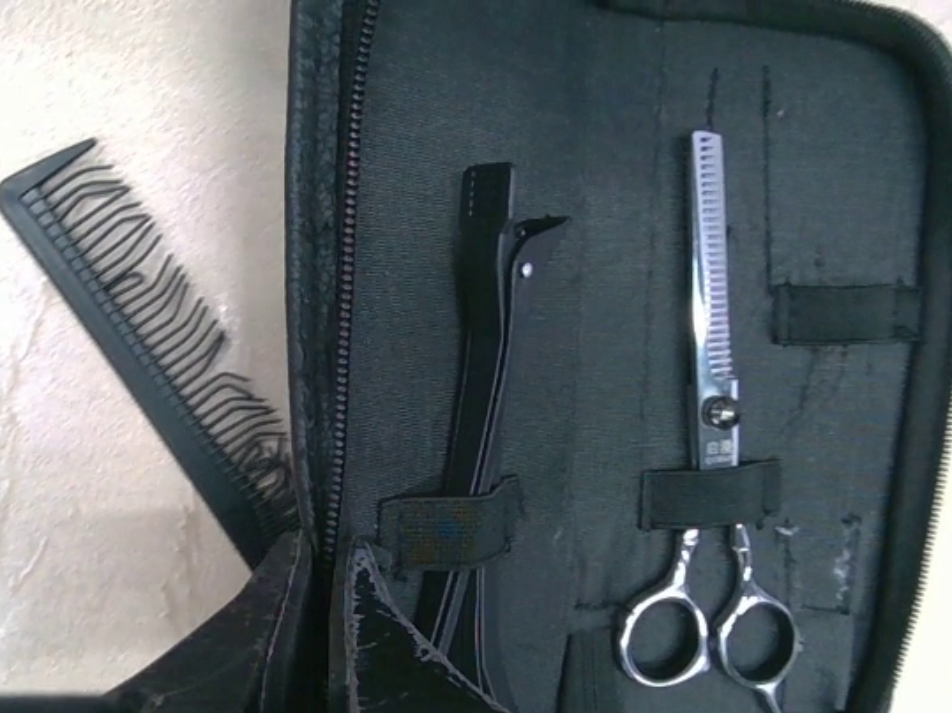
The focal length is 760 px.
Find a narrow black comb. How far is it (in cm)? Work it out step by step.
Position in the image: (82, 225)
Opposite edges: (120, 378), (211, 315)
Span in the image = √((211 − 120)² + (378 − 315)²) = 111 px
Physical span ≈ 2.4 cm
Distance = focal length × physical span / span in the image = 760 × 2.4 / 111 = 16.4 cm
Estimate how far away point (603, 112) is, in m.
0.182
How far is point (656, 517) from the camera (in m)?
0.195
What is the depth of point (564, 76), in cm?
17.6
